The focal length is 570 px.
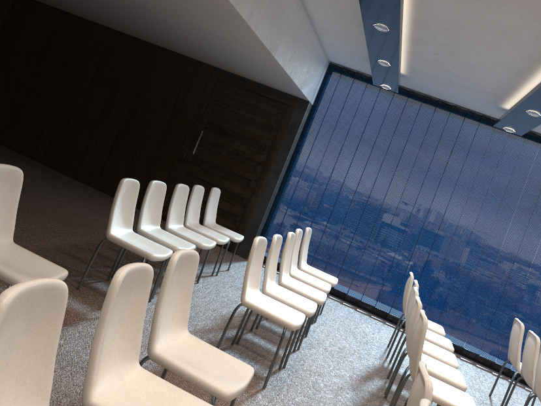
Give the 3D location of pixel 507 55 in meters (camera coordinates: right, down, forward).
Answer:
(2.16, -1.33, 5.15)

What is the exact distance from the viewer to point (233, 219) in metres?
8.53

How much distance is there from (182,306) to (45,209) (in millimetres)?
3984

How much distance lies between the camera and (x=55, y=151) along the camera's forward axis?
9.10 meters

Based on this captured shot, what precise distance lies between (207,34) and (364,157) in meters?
3.33

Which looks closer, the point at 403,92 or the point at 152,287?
the point at 152,287

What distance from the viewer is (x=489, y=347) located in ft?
26.2

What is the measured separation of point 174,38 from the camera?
24.0ft

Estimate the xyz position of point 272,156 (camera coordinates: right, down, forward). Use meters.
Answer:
(0.03, -0.68, 8.36)

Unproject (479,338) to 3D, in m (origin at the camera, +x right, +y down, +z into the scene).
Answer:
(2.75, 1.76, 8.02)

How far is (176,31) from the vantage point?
6559 millimetres

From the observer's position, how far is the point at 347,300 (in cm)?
848

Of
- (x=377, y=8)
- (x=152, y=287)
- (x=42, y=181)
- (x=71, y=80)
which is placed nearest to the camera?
(x=377, y=8)

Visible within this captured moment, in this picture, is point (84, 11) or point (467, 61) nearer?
point (467, 61)

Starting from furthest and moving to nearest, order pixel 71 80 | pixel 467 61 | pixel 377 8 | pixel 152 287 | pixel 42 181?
pixel 71 80, pixel 42 181, pixel 467 61, pixel 152 287, pixel 377 8

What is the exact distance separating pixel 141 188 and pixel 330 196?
2.87 metres

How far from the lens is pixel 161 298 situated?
274 centimetres

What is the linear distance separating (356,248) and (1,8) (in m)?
6.96

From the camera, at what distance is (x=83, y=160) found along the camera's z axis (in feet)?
29.5

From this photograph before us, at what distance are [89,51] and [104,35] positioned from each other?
0.37 meters

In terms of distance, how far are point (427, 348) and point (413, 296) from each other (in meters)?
0.47

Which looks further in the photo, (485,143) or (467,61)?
(485,143)

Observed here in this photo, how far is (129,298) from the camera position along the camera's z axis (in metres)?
2.37
